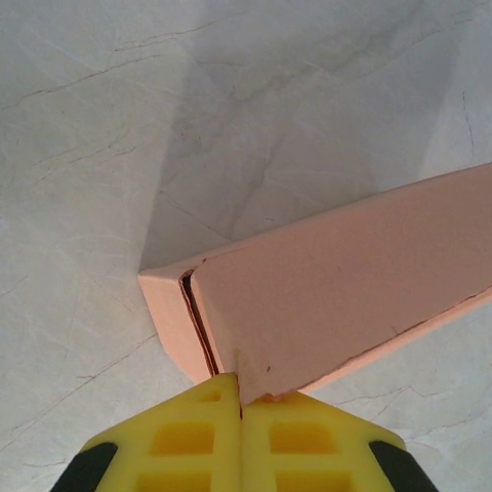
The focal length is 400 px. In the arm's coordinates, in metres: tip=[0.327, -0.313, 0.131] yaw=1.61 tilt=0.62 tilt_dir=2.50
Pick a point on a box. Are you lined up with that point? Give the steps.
Box: at (290, 306)
Where the gripper would land, going straight down: (148, 326)
Error right in the image: about 0.010 m
Error up in the image: about 0.022 m
Image right, in the arm's axes = (cos(yaw), sin(yaw)) = (cos(1.61), sin(1.61)) = (-0.039, 0.999)
Image up, in the arm's axes = (-sin(yaw), cos(yaw)) = (-0.999, -0.039)
Move = error right * image right + error up * image up = 0.010 * (-0.039, 0.999) + 0.022 * (-0.999, -0.039) = (-0.022, 0.009) m
Target = tip + move = (0.327, -0.313) + (-0.022, 0.009) = (0.305, -0.304) m
Length of the move = sqrt((-0.022)^2 + 0.009^2) = 0.024 m
Lined up (within 0.02 m)? 0.024 >= 0.02, so no
